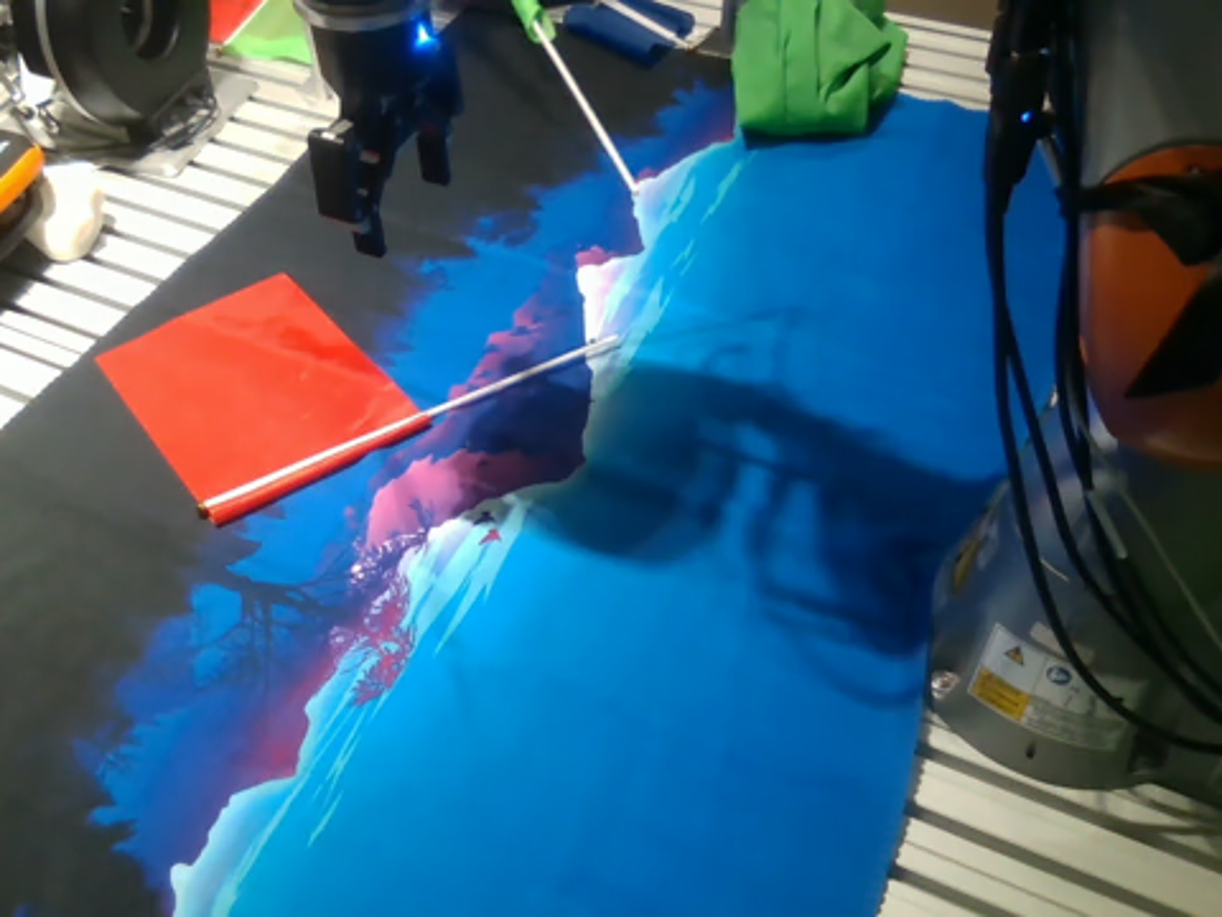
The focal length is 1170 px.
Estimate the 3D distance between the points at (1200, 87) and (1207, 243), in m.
0.060
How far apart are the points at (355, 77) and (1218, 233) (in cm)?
47.6
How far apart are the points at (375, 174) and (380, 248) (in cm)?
5.5
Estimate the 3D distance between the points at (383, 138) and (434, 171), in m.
0.102
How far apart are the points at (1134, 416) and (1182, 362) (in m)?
0.034
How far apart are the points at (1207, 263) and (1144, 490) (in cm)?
11.3
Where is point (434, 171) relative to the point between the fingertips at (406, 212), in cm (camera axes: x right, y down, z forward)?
1.8, -3.3, 1.9
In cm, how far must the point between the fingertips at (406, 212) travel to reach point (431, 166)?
4.3
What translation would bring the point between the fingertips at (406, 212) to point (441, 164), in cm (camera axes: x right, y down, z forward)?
2.4, -3.7, 1.0
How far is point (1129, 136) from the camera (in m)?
0.478
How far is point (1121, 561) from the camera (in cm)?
64.9
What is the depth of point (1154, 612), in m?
0.646
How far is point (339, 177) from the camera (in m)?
0.724
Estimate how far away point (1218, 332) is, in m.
0.472
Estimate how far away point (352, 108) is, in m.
0.724
